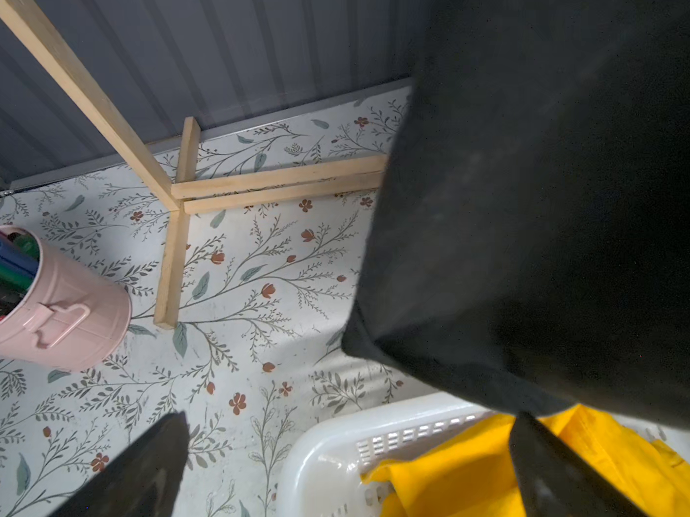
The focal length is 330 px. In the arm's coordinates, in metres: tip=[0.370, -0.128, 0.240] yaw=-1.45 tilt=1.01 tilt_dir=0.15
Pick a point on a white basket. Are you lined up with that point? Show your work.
White basket: at (332, 447)
Where the gripper would land if lowered vertically: (355, 440)
Gap right in the image ≈ -0.014 m
Gap up in the image ≈ -0.003 m
Image right, in the arm's axes = (cos(yaw), sin(yaw)) = (cos(-1.45), sin(-1.45)) = (0.121, -0.993)
Image up, in the arm's axes = (-sin(yaw), cos(yaw)) = (0.993, 0.121)
Move = gap right · image right + gap up · image up = -0.014 · (0.121, -0.993) + (-0.003) · (0.993, 0.121) = (-0.005, 0.014) m
New position = tip + move = (0.370, -0.128) + (-0.005, 0.014) = (0.365, -0.114) m
Length of the move = √((-0.005)² + 0.014²) = 0.015 m
Lined up (within 0.02 m)? 0.015 < 0.02, so yes
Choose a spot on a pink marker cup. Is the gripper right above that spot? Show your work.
Pink marker cup: at (67, 315)
Where the gripper would land if lowered vertically: (355, 440)
Gap right in the image ≈ -0.237 m
Gap up in the image ≈ 0.086 m
Image right, in the arm's axes = (cos(yaw), sin(yaw)) = (cos(-1.45), sin(-1.45)) = (0.121, -0.993)
Image up, in the arm's axes = (-sin(yaw), cos(yaw)) = (0.993, 0.121)
Move = gap right · image right + gap up · image up = -0.237 · (0.121, -0.993) + 0.086 · (0.993, 0.121) = (0.057, 0.246) m
New position = tip + move = (0.370, -0.128) + (0.057, 0.246) = (0.427, 0.118) m
Length of the move = √(0.057² + 0.246²) = 0.253 m
Lined up (within 0.02 m)? 0.253 ≥ 0.02, so no
